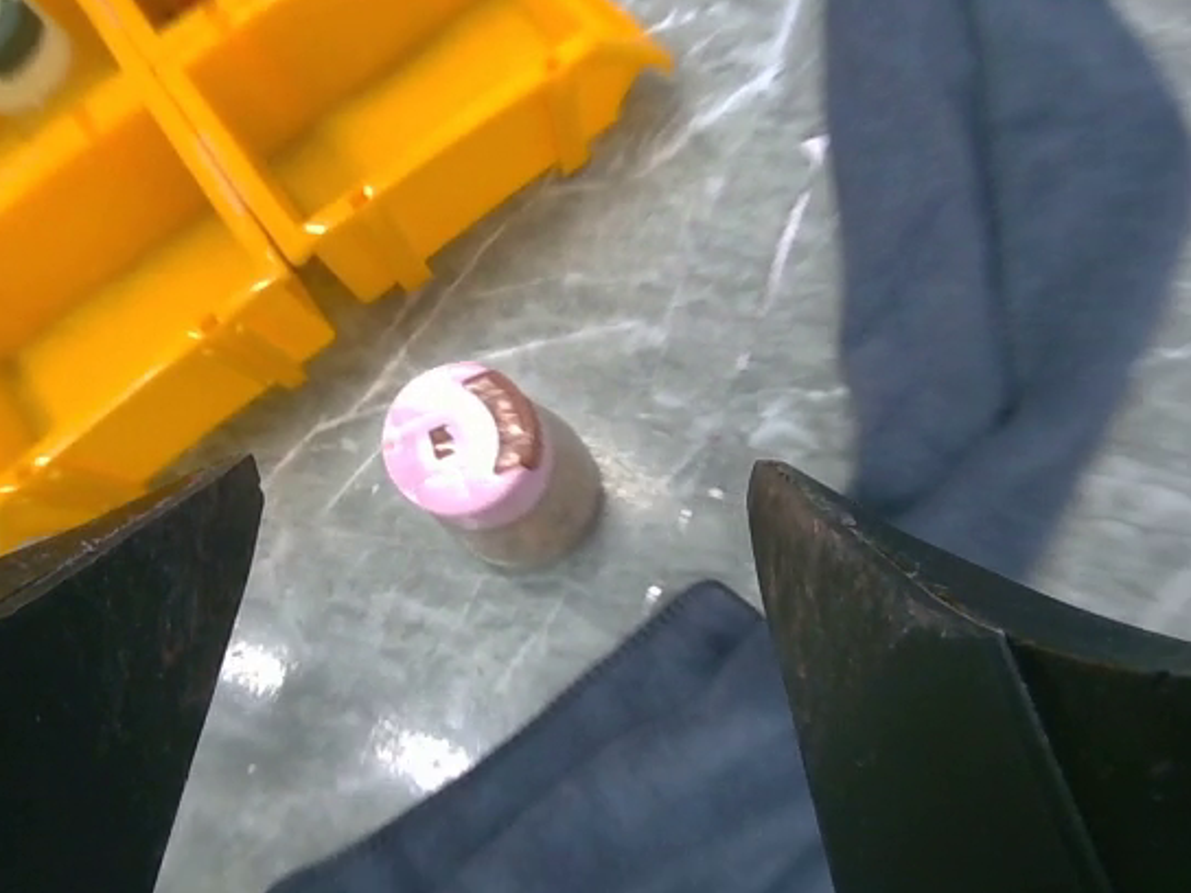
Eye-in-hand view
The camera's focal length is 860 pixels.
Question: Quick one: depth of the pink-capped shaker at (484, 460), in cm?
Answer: roughly 25.2 centimetres

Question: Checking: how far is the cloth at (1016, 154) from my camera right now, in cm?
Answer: roughly 34.5 centimetres

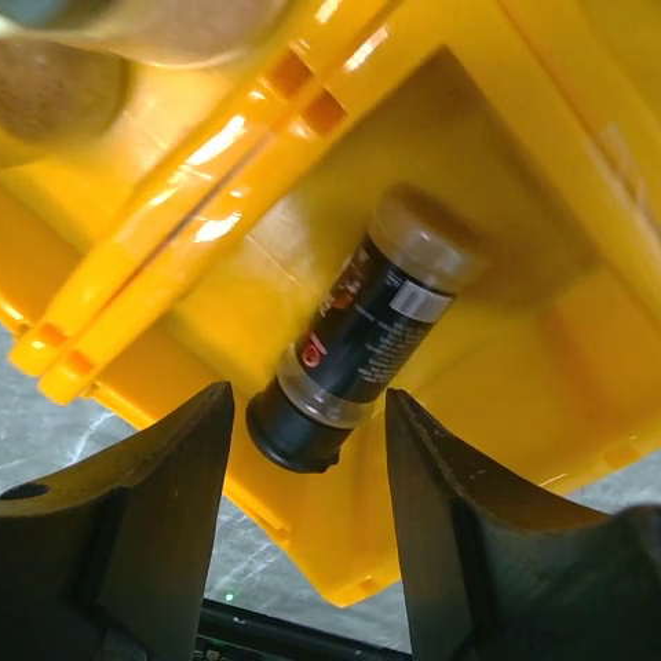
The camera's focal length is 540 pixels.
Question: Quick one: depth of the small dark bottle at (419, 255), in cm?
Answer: roughly 15.8 centimetres

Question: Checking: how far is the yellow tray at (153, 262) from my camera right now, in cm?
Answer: roughly 12.3 centimetres

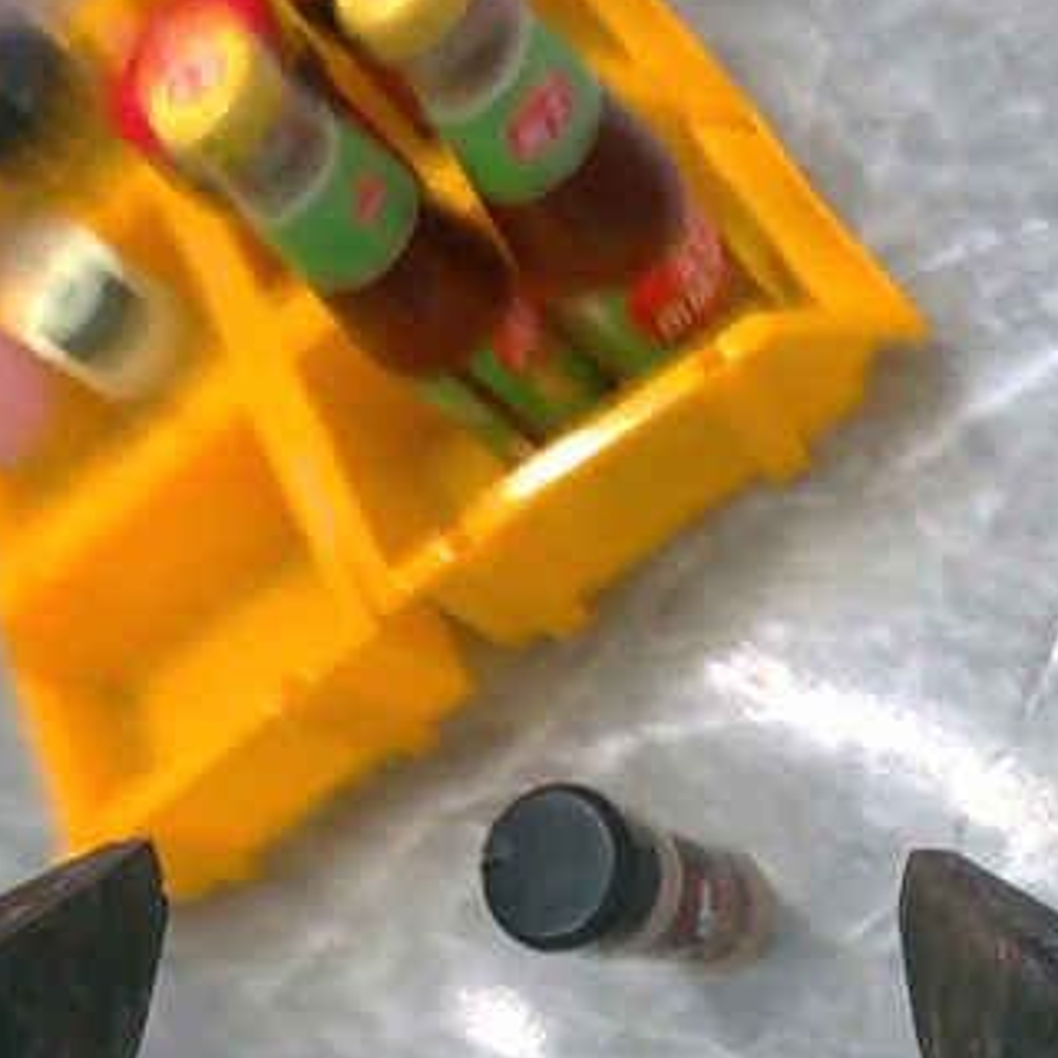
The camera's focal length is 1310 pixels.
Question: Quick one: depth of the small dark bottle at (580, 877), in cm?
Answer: roughly 30.6 centimetres

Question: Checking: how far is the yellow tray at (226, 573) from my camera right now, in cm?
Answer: roughly 51.0 centimetres

